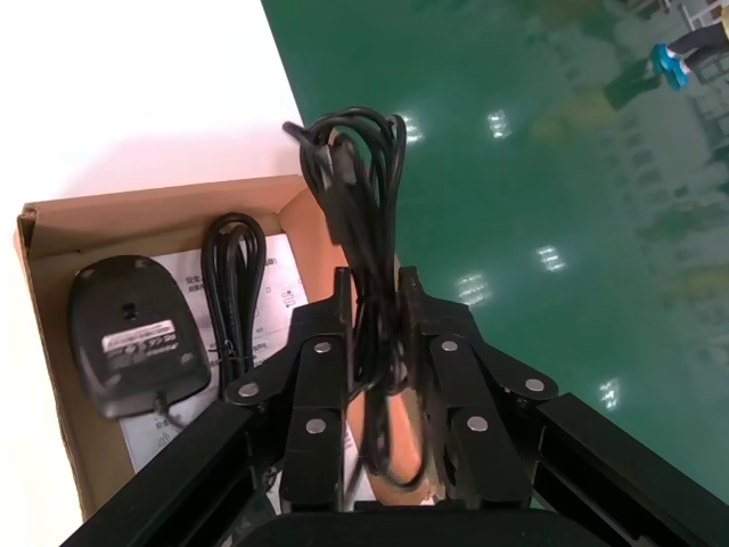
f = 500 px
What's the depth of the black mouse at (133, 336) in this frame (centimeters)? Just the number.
27.0
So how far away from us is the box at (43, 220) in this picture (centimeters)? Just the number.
23.7
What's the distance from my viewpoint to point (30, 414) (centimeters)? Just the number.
25.0
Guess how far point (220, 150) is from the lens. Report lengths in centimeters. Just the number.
37.5
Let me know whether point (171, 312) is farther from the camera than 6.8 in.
Yes
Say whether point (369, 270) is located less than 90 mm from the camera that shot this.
No
